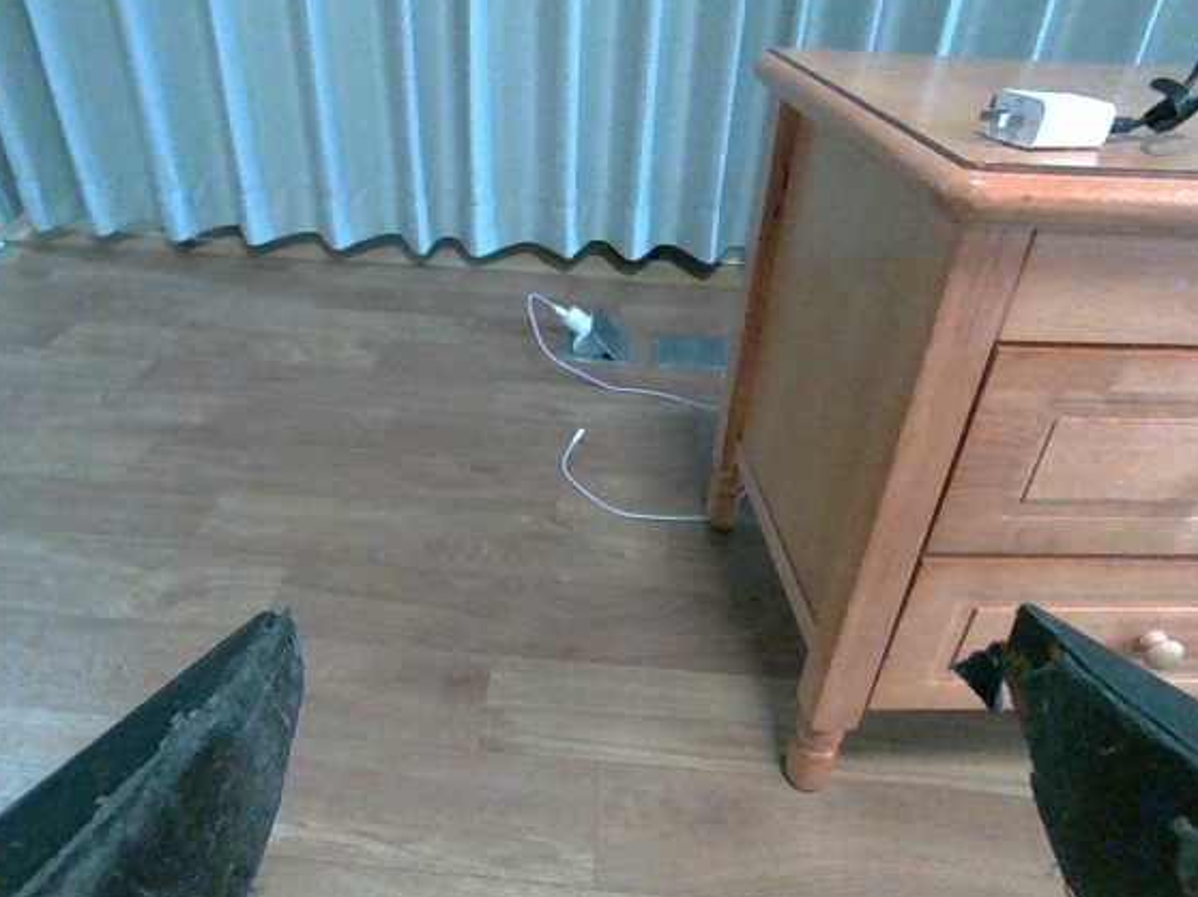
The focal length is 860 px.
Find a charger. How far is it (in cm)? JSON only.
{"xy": [1020, 119], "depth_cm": 43.6}
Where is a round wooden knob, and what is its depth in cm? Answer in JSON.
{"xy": [1160, 651], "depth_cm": 58.5}
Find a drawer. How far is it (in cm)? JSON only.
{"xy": [1102, 451], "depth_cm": 51.0}
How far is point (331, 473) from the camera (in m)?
1.094
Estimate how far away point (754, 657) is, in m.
0.852
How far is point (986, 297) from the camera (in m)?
0.449
